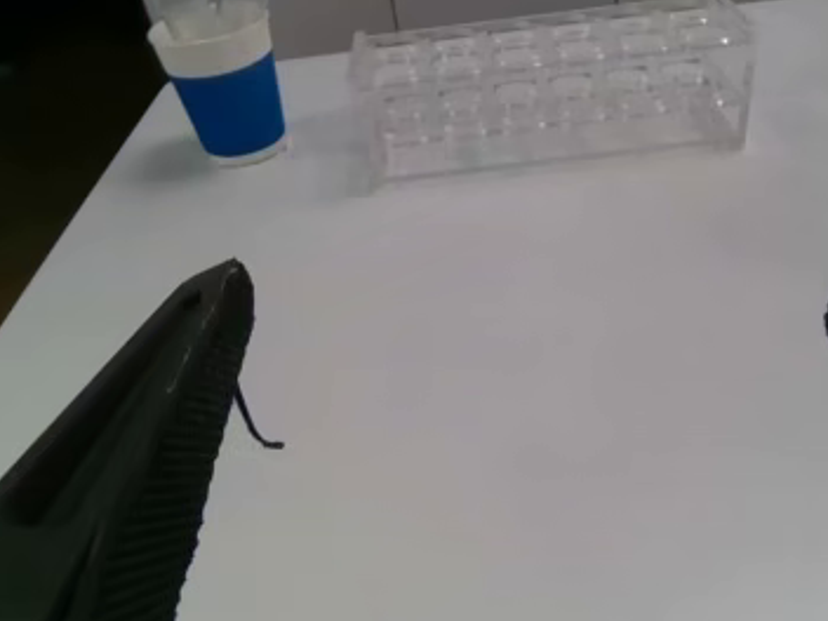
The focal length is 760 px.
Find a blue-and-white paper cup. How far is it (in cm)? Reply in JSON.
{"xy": [217, 69], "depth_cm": 47.9}
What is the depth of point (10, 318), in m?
0.421
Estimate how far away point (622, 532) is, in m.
0.279
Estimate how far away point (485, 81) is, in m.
0.458
